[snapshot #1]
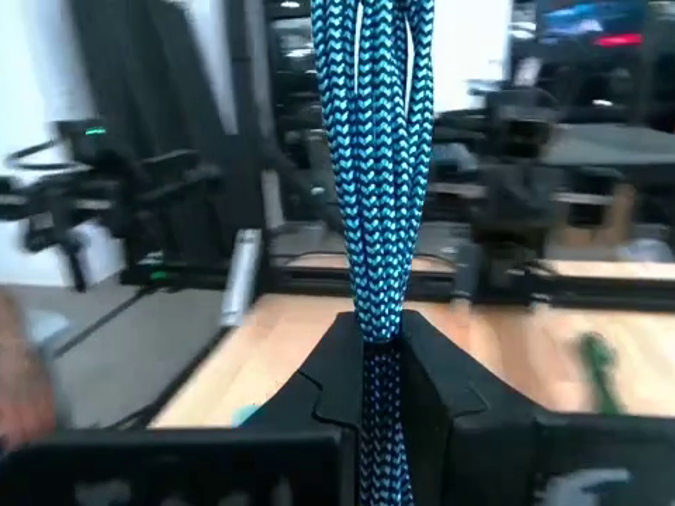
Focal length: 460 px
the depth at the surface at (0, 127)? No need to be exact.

165 centimeters, roughly.

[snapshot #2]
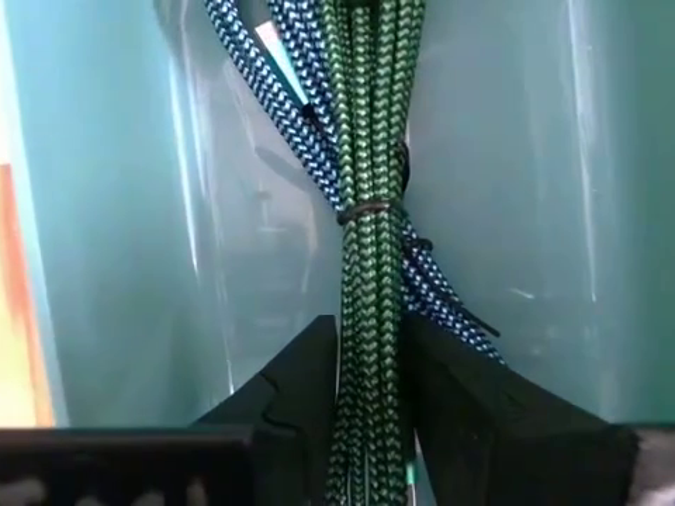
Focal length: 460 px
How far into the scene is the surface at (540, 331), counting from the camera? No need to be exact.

Approximately 12 centimeters.

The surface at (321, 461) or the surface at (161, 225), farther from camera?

That's the surface at (161, 225).

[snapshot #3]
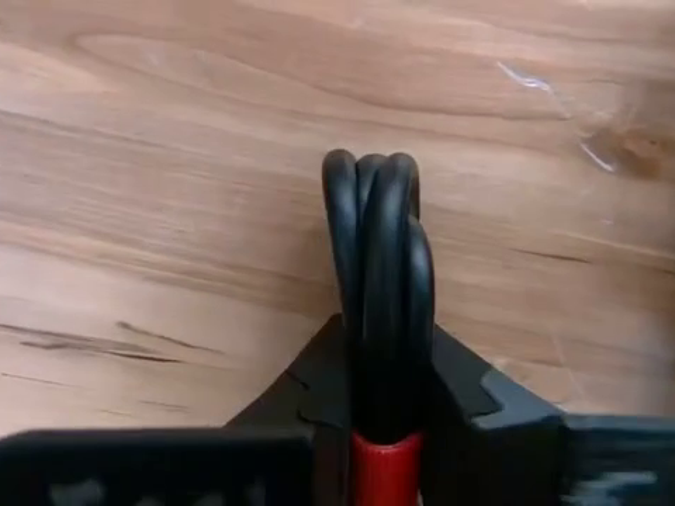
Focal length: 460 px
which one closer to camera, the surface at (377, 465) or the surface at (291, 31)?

The surface at (377, 465), I think.

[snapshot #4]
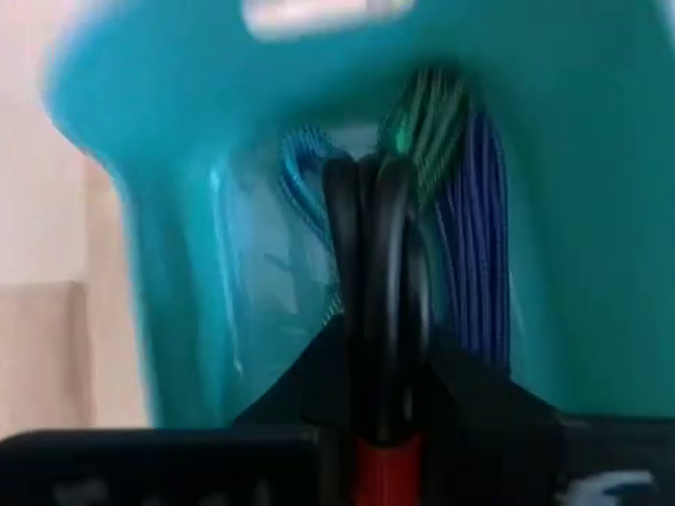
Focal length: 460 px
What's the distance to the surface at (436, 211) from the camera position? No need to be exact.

15 centimeters or so.

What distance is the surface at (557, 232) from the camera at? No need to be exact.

That's 15 centimeters.

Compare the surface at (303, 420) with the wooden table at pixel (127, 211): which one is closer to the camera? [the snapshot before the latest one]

The surface at (303, 420) is nearer the lens.

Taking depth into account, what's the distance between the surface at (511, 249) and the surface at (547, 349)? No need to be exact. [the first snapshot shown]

Around 15 centimeters.

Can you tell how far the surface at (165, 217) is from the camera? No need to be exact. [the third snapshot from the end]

The depth is 12 centimeters.

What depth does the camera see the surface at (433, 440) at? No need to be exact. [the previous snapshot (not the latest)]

Around 7 centimeters.

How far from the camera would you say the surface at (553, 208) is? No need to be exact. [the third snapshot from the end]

That's 12 centimeters.

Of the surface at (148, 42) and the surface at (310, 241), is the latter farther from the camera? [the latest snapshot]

Yes

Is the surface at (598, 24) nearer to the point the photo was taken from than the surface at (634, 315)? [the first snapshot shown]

No

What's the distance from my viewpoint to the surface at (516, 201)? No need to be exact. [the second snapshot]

Around 12 centimeters.

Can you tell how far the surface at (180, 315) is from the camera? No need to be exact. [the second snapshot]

12 centimeters, roughly.

